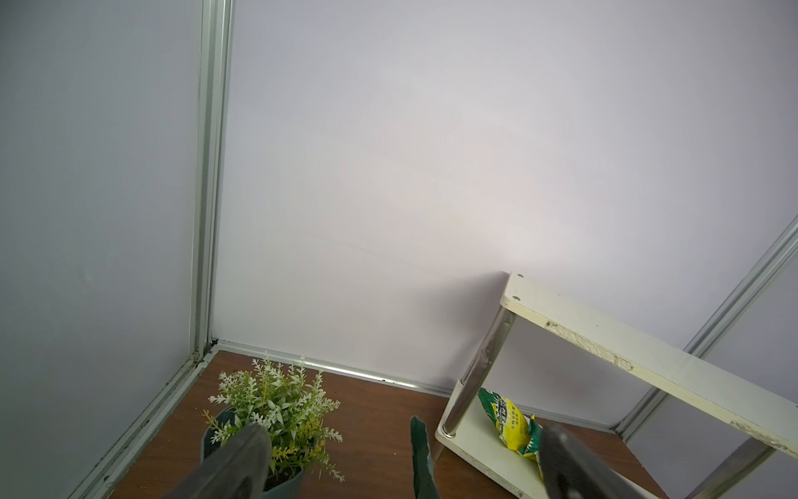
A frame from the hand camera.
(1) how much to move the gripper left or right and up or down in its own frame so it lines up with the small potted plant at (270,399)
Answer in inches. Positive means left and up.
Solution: (+6.2, -7.7)
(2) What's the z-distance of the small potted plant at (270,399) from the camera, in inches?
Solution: 13.4
